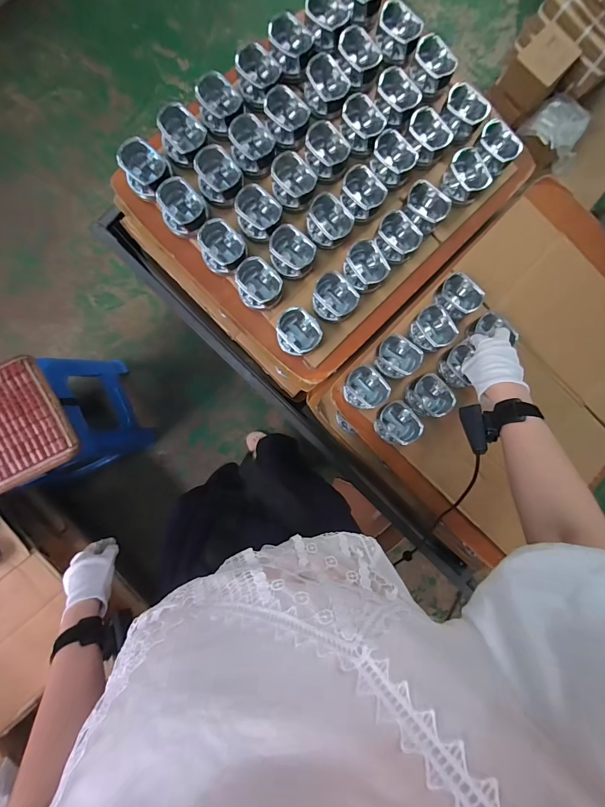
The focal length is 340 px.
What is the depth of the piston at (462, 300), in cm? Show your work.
Edges: (444, 281), (475, 311)
Physical size ≈ 8.0 cm
Size in pixels = √((475 − 444)² + (311 − 281)²) = 43 px
Depth = focal length × physical size ÷ size in pixels = 340 × 8.0 ÷ 43 = 63.3 cm
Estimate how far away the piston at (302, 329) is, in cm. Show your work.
Edges: (298, 307), (298, 356)
Physical size ≈ 8.3 cm
Size in pixels = 356 − 307 = 49 px
Depth = focal length × physical size ÷ size in pixels = 340 × 8.3 ÷ 49 = 57.6 cm
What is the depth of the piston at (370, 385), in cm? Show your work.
Edges: (342, 388), (391, 388)
Physical size ≈ 8.6 cm
Size in pixels = 391 − 342 = 49 px
Depth = focal length × physical size ÷ size in pixels = 340 × 8.6 ÷ 49 = 59.7 cm
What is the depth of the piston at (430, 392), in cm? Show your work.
Edges: (413, 381), (447, 415)
Physical size ≈ 8.6 cm
Size in pixels = √((447 − 413)² + (415 − 381)²) = 48 px
Depth = focal length × physical size ÷ size in pixels = 340 × 8.6 ÷ 48 = 60.9 cm
